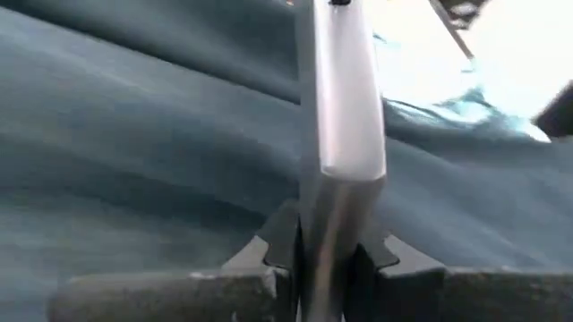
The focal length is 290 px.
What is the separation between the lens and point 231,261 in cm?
6.0

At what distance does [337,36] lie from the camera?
6.5cm

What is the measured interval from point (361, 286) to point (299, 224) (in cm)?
2.3

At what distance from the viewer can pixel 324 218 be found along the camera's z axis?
65 mm

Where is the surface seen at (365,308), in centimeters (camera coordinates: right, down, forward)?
(1.8, 3.4, 6.8)

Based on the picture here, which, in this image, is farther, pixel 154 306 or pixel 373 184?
pixel 373 184

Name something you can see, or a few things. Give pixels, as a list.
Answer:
- hanger bar (340,107)

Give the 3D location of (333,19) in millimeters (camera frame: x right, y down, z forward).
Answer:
(10, -33, 66)

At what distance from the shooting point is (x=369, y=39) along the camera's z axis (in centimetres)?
6.5

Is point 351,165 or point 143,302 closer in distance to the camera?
point 143,302

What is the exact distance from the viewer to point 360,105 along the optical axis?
0.061 metres

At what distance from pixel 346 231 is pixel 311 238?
0.034ft

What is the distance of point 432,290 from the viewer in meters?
0.042

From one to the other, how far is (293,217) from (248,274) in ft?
0.170

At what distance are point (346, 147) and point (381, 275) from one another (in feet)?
0.089

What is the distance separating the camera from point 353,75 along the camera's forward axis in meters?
0.063

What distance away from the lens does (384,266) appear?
60 mm

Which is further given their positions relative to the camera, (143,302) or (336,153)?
(336,153)
